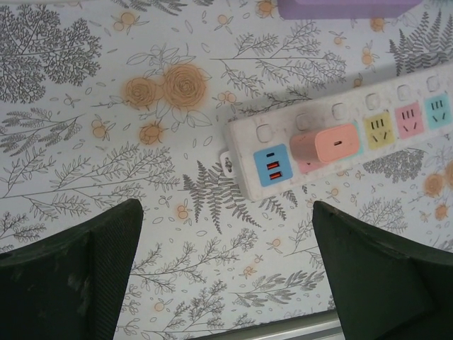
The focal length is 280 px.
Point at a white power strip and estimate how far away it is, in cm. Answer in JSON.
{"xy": [244, 151], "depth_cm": 25.5}
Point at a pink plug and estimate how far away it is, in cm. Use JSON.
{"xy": [325, 145], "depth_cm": 22.8}
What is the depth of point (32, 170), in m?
0.24
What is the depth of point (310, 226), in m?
0.31
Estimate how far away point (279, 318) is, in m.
0.31
